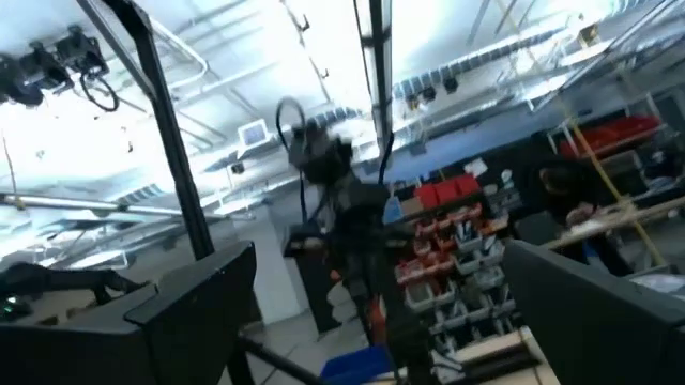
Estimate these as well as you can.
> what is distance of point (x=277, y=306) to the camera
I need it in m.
4.866 metres.
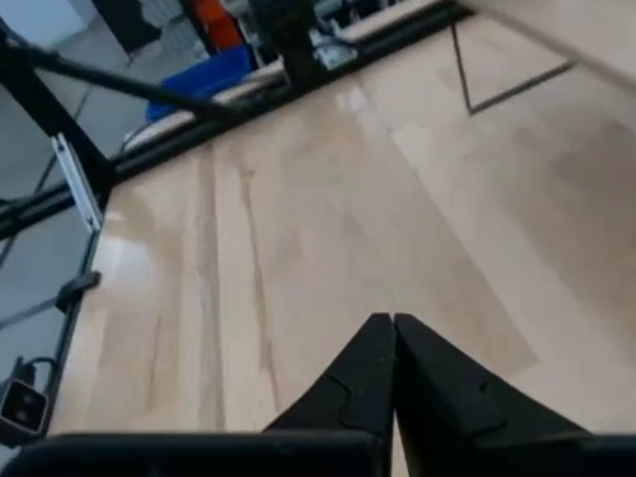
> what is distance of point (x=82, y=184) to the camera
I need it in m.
0.742 metres.
